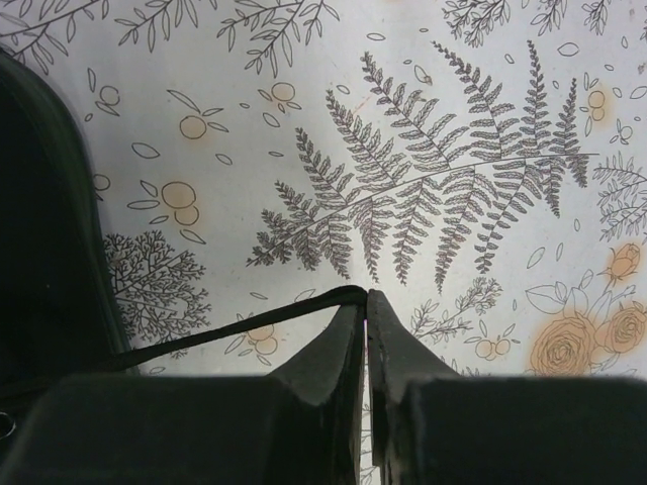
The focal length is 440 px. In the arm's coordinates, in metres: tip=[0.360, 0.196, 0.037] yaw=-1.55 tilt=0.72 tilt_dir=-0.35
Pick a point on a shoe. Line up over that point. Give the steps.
Shoe: at (7, 201)
Where the gripper would land: (344, 276)
Offset right in the image: about -0.094 m
Offset up in the image: about 0.039 m
Image right, in the arm's axes = (cos(yaw), sin(yaw)) = (cos(-1.55), sin(-1.55)) = (0.021, -1.000)
Image up, in the arm's axes = (-sin(yaw), cos(yaw)) = (1.000, 0.021)
Move = offset right * image right + offset up * image up = -0.094 * (0.021, -1.000) + 0.039 * (1.000, 0.021) = (0.037, 0.095) m
Target = tip + move = (0.360, 0.196) + (0.037, 0.095) = (0.397, 0.291) m
Length of the move = sqrt(0.037^2 + 0.095^2) = 0.102 m
Already lined up (within 0.02 m)? 0.102 >= 0.02, so no
